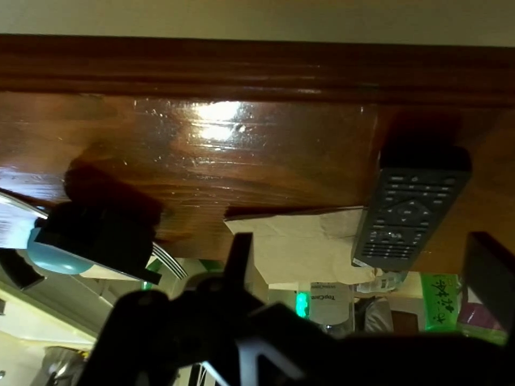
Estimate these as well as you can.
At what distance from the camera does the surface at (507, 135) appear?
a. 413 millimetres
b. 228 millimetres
b
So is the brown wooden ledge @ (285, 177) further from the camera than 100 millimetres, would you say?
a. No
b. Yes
b
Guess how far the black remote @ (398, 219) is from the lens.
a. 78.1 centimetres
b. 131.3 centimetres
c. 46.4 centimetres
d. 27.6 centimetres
d
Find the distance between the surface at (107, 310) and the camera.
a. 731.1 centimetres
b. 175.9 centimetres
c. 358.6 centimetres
b
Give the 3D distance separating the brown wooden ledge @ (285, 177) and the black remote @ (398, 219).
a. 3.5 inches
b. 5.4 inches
a
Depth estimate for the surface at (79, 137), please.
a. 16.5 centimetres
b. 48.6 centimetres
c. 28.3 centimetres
c
